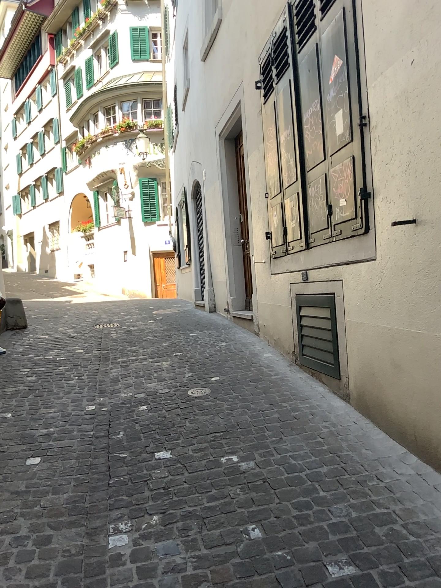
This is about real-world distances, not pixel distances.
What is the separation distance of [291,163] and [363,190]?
1.32m

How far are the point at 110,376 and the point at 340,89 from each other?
3081 millimetres

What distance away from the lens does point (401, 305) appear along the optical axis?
263 centimetres

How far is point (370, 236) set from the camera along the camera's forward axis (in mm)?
2953

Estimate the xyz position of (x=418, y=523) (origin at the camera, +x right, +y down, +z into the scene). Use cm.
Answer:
(84, 98, 208)

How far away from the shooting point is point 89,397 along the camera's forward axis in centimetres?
399

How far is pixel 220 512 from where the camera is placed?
89.3 inches

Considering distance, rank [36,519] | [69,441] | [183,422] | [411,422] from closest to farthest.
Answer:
1. [36,519]
2. [411,422]
3. [69,441]
4. [183,422]

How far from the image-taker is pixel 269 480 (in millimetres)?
2516

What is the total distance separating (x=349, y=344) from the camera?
132 inches

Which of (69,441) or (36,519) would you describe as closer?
(36,519)

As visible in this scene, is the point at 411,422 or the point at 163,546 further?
the point at 411,422

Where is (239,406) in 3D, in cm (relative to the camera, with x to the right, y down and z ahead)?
(13, 83, 356)

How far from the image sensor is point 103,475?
2.69m

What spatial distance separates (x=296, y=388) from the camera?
3865mm

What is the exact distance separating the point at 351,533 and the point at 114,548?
3.27 feet

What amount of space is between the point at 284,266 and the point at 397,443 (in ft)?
7.13

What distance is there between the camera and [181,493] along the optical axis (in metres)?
2.45

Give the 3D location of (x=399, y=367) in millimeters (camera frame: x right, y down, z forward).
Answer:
(990, 418, 2719)

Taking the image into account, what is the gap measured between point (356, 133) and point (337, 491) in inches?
80.7

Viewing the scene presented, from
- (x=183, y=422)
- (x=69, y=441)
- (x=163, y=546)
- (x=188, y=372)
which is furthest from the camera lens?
(x=188, y=372)

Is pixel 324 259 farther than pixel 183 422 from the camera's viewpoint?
Yes

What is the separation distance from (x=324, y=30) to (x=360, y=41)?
67cm
